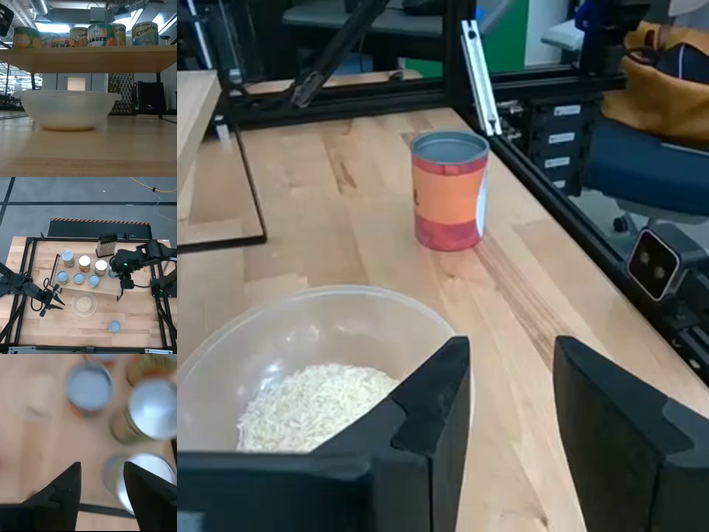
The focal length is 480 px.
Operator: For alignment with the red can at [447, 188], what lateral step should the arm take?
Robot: 27 millimetres left
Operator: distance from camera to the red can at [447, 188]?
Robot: 428 millimetres
